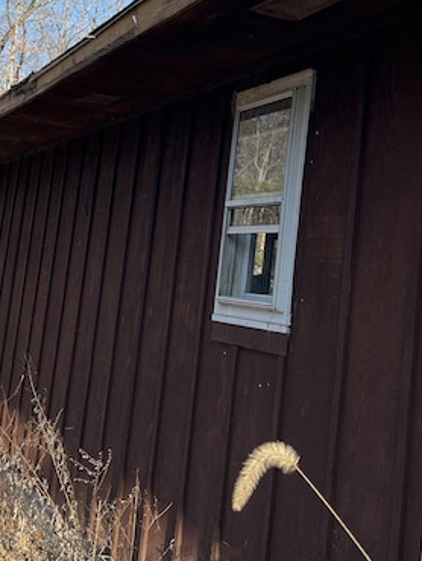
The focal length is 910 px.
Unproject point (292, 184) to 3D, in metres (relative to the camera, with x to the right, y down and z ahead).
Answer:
(0.36, -0.43, 4.05)

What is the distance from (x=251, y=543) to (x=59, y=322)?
11.4ft

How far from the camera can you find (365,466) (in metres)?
3.37

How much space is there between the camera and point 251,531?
13.4 ft

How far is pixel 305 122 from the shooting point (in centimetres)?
400

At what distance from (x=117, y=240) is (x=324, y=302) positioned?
8.85 ft

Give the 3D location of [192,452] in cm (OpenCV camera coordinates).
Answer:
(-10, 84, 469)

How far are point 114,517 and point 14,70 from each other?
20325mm

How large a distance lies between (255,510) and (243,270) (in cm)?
111

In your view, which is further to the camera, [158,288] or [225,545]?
[158,288]

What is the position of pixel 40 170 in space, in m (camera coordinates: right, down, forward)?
(-1.59, -1.02, 8.34)

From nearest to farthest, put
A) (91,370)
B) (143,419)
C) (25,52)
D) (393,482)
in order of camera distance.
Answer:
1. (393,482)
2. (143,419)
3. (91,370)
4. (25,52)

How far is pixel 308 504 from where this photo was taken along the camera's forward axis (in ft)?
12.1

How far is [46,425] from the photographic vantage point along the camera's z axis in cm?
645

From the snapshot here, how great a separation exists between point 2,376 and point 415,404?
616cm

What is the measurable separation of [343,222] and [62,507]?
11.6ft

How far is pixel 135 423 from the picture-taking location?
5.44 m

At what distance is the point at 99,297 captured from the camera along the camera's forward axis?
6386mm

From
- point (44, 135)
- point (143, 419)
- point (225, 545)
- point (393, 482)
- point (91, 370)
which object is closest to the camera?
point (393, 482)

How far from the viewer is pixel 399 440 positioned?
3.20 m

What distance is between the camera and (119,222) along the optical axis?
6.17 meters

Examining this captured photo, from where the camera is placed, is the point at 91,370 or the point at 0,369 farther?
the point at 0,369
